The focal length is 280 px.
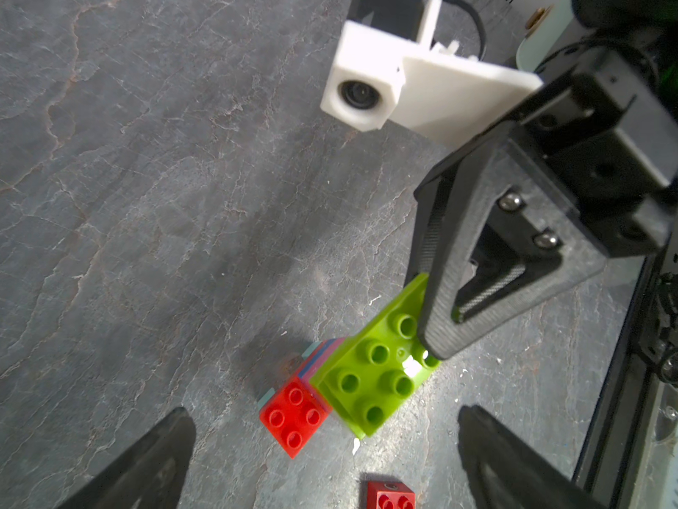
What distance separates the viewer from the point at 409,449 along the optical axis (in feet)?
0.809

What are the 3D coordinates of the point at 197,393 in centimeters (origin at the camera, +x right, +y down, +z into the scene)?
(-11.0, 10.1, 21.4)

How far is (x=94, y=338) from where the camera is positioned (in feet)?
0.670

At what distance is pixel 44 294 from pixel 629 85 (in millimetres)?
344

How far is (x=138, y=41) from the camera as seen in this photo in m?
0.282

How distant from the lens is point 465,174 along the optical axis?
122mm

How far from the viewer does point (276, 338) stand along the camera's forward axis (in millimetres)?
241

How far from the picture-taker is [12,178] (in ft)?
0.713

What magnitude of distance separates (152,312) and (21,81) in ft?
0.756

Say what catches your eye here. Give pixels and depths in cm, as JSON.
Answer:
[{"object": "flat green plate", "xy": [375, 378], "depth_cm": 11.8}]

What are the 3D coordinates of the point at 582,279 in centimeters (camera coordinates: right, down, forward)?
(9.7, 0.9, 11.9)

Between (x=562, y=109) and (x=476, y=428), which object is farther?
(x=562, y=109)

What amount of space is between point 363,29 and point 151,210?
0.220 metres

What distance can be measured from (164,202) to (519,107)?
10.32 inches

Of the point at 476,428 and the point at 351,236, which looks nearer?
the point at 476,428

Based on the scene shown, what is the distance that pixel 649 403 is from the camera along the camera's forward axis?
329 millimetres

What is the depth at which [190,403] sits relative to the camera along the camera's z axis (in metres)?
0.211

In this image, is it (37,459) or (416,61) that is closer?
(416,61)
